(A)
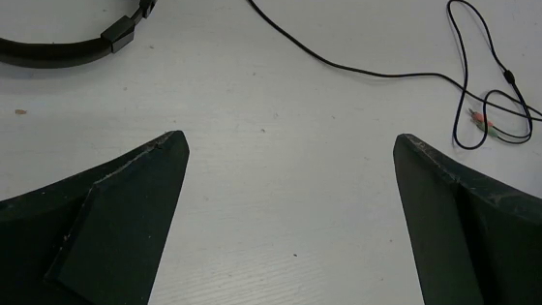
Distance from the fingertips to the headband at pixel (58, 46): 8.3 inches.
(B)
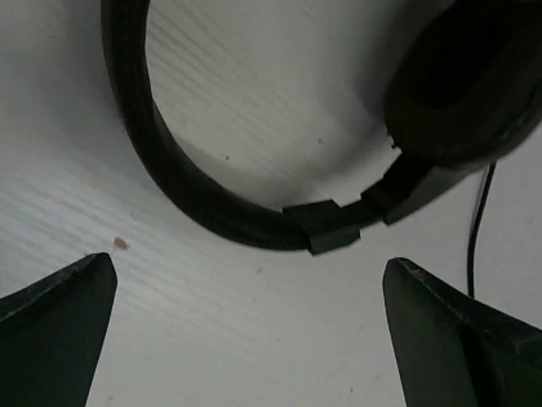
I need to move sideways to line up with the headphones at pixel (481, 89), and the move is 3.5 inches right.
